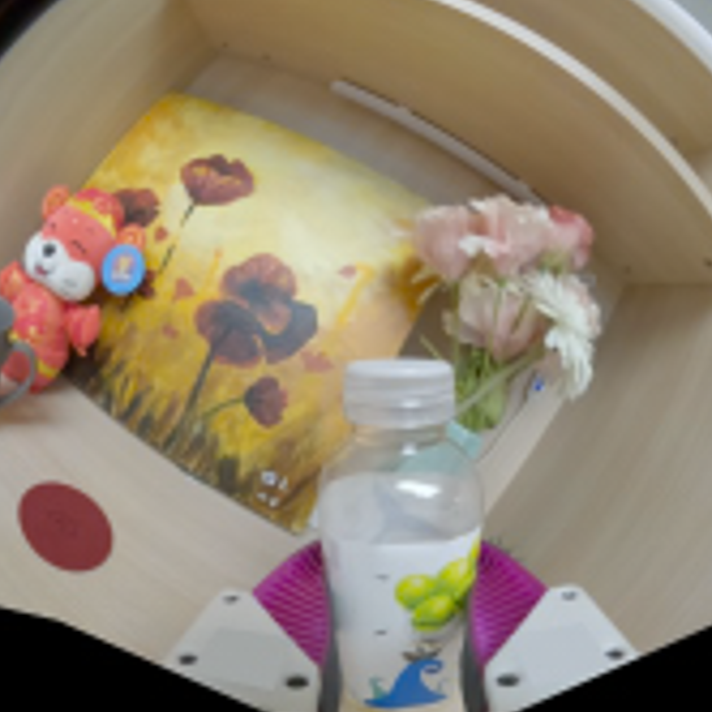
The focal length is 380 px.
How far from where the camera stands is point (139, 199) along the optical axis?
14.97 inches

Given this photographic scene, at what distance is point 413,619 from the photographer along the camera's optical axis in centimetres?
9.8

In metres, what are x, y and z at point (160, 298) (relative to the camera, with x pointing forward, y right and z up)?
(0.373, -0.217, 0.068)

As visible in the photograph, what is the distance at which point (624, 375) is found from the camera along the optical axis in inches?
14.39

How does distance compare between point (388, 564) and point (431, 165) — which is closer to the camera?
point (388, 564)

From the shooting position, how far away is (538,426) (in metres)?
0.470

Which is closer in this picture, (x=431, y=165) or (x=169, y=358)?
(x=169, y=358)

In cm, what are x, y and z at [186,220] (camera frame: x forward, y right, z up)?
(38.4, -19.8, 15.9)

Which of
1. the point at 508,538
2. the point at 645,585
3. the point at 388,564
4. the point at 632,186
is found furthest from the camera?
the point at 508,538

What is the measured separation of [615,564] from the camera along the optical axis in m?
0.233

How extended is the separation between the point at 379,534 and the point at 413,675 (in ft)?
0.228

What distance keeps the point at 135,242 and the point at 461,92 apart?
1.224ft

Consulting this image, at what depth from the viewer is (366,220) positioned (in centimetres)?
40.2

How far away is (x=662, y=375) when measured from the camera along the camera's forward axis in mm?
300

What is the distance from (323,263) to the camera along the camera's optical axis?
393mm

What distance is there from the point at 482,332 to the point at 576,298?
9.6 cm

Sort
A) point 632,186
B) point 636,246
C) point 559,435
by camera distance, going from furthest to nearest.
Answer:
1. point 559,435
2. point 636,246
3. point 632,186

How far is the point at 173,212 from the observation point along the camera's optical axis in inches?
15.08

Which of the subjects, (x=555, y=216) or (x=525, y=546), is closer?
(x=555, y=216)

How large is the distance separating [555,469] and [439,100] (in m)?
0.465

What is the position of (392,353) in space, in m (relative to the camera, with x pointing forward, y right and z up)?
(0.392, 0.038, 0.003)

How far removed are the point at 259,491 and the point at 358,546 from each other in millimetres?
300

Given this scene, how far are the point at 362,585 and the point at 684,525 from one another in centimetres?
27.9
